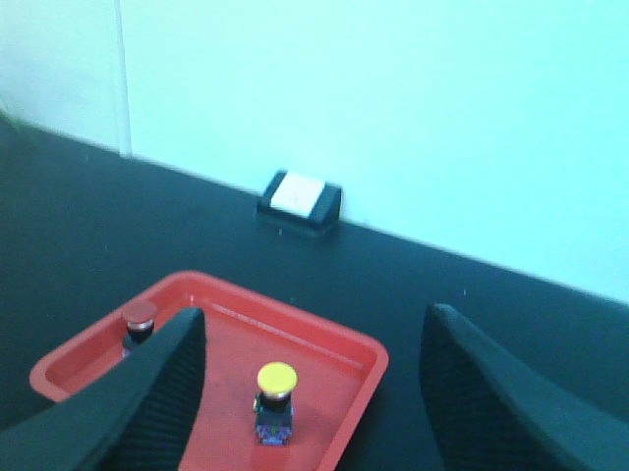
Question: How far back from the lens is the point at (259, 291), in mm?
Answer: Approximately 735 mm.

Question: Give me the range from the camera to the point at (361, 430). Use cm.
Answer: The point at (361, 430) sits about 52.3 cm away.

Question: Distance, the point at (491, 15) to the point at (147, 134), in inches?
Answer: About 31.1 in.

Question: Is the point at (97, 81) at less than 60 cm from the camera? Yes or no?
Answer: No

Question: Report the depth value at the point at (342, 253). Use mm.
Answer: Roughly 862 mm.

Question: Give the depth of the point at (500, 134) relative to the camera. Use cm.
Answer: That's 80.0 cm.

